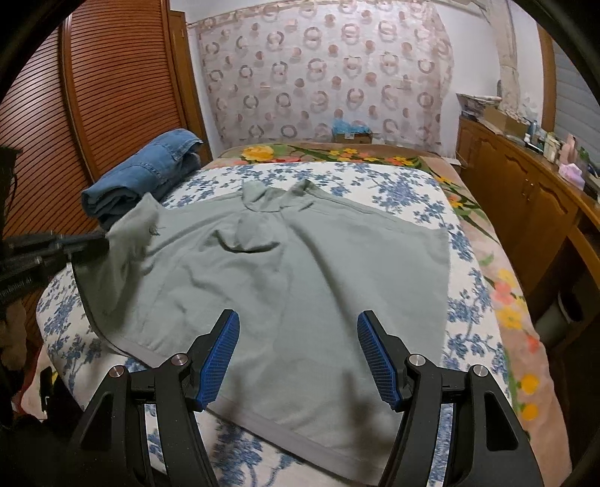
The depth of the bedspread @ 412,187 is 35.0 centimeters.
The distance from the camera to the pants @ 300,270 is 23.2 centimeters.
The camera is separated from the point at 300,374 by 16.2 centimeters.
Judging by eye, the point at 310,148 is 130.2 centimeters from the camera.
